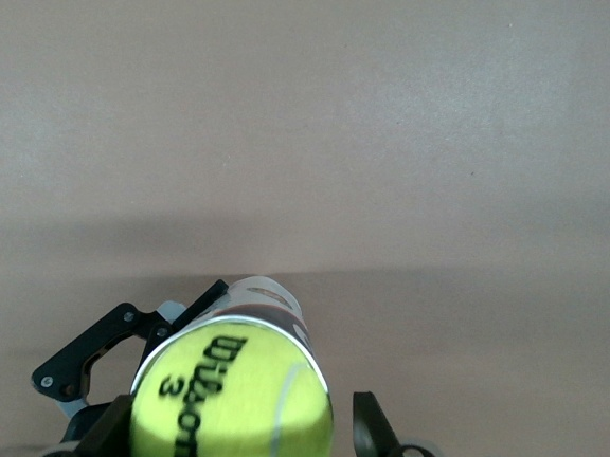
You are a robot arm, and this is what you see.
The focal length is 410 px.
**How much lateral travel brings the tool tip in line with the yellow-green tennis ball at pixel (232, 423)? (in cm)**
Left 0.2 centimetres

